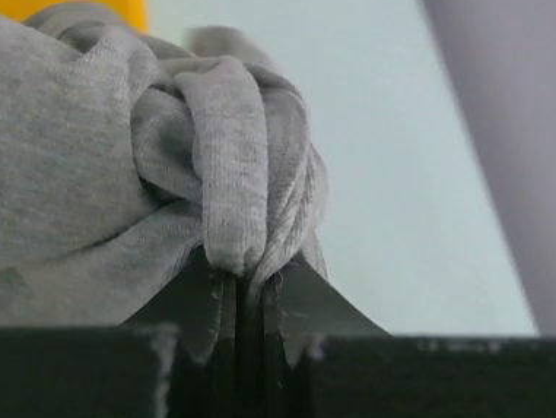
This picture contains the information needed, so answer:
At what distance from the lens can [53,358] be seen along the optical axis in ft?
0.111

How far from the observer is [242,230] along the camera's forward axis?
0.097m

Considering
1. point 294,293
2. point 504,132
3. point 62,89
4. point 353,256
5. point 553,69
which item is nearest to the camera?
point 294,293

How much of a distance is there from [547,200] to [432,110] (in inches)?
7.01

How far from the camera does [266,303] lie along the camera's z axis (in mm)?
90

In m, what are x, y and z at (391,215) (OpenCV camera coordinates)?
(0.115, 0.006, 0.586)

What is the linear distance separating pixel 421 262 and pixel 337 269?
0.383ft

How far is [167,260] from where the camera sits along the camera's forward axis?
0.386 ft

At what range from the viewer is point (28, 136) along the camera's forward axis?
0.119 meters

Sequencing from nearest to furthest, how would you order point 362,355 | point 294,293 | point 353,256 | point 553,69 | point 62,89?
point 362,355
point 294,293
point 62,89
point 353,256
point 553,69

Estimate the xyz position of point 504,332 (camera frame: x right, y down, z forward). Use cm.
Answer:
(25.6, 13.8, 66.6)

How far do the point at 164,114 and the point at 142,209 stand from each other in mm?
21

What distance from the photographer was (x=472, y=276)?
647mm

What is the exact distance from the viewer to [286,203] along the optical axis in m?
0.106

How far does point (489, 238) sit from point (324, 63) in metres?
0.293

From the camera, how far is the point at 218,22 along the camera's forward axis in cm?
49.6

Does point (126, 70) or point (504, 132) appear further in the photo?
point (504, 132)

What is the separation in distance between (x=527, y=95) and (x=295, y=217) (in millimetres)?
644

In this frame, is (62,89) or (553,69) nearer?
(62,89)

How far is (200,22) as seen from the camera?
48.5 centimetres

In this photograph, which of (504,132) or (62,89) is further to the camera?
(504,132)

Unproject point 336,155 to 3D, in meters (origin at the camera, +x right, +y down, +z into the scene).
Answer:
(0.056, -0.052, 0.554)

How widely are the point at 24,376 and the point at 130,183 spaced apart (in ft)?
0.295
